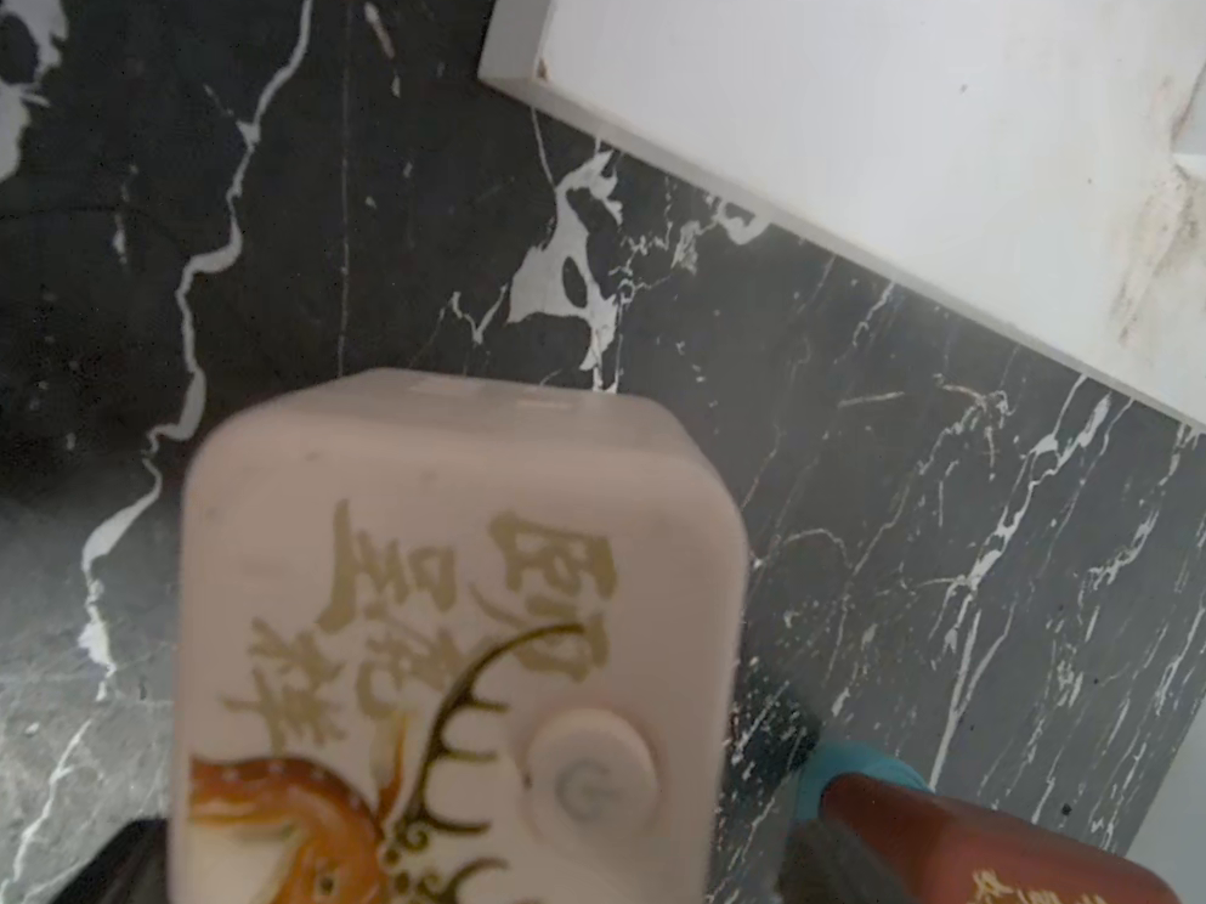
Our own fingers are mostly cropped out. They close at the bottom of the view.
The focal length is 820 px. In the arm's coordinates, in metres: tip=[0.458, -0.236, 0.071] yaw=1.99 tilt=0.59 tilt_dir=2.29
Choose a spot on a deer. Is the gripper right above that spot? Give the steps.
Deer: at (333, 887)
Going straight down, the gripper lands at: (312, 626)
Offset right in the image ≈ -0.021 m (measured parallel to the ground, though from here the point appears right of the landing spot)
Offset up in the image ≈ 0.016 m (measured parallel to the ground, though from here the point appears below the landing spot)
Image right, in the arm's axes = (cos(yaw), sin(yaw)) = (cos(1.99), sin(1.99)) = (-0.407, 0.913)
Image up, in the arm's axes = (-sin(yaw), cos(yaw)) = (-0.913, -0.407)
Move = offset right * image right + offset up * image up = -0.021 * (-0.407, 0.913) + 0.016 * (-0.913, -0.407) = (-0.006, -0.026) m
Target = tip + move = (0.458, -0.236) + (-0.006, -0.026) = (0.452, -0.262) m
Distance to move = sqrt((-0.006)^2 + (-0.026)^2) = 0.027 m
Lined up (within 0.02 m)? 0.027 >= 0.02, so no
